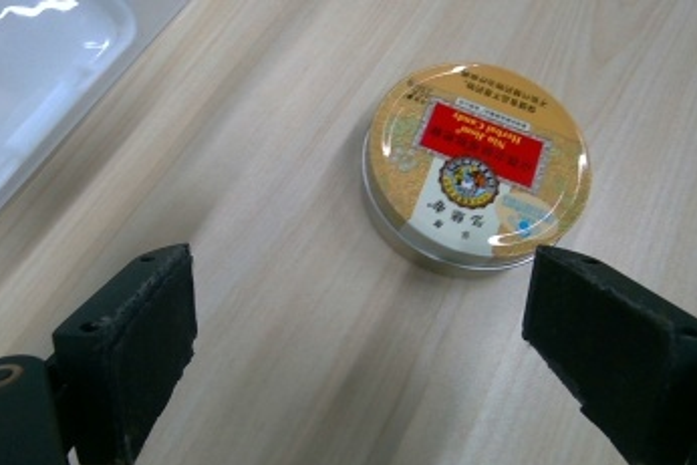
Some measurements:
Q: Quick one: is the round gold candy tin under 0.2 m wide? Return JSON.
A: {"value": true}
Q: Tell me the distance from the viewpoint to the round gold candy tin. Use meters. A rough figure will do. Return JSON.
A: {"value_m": 0.13}
